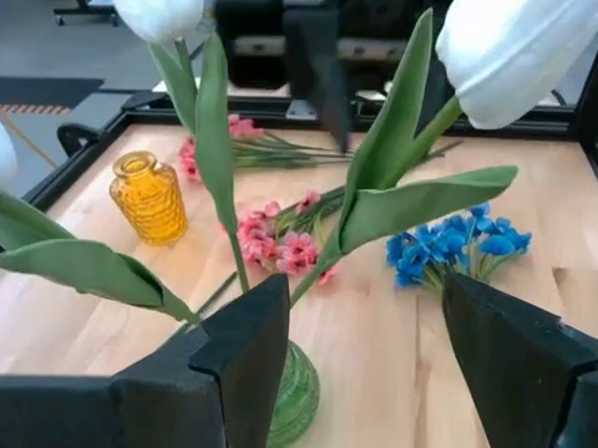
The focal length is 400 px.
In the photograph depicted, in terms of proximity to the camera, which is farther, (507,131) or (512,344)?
(507,131)

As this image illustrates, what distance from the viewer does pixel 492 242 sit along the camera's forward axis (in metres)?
0.407

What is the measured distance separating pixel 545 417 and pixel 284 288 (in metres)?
0.058

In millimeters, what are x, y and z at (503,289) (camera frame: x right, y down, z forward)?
(212, 68, 401)

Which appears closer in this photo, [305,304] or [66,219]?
[305,304]

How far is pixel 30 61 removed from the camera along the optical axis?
3.651 metres

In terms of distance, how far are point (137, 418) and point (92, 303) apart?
46.0 centimetres

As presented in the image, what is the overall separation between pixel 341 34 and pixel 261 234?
0.820 ft

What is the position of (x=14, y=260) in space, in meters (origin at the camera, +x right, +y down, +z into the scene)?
(-0.069, 0.009, 0.103)

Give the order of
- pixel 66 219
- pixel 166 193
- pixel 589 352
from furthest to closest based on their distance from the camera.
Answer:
pixel 66 219 → pixel 166 193 → pixel 589 352

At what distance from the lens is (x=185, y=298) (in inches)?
17.29

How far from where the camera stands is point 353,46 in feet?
0.779

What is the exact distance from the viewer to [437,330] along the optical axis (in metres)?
0.377

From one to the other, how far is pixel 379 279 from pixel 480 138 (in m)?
0.322

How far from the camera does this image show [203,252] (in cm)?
48.7

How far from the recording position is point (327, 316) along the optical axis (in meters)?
0.402

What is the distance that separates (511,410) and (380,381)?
0.297m

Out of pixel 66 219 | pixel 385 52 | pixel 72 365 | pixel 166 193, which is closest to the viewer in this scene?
pixel 385 52

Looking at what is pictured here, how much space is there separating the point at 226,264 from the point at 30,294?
21.7cm

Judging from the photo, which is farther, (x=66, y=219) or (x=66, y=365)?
(x=66, y=219)

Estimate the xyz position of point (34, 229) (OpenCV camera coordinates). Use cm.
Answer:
(-7.3, 0.2, 11.6)

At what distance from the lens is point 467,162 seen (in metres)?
0.563

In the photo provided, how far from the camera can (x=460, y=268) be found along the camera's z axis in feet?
1.307
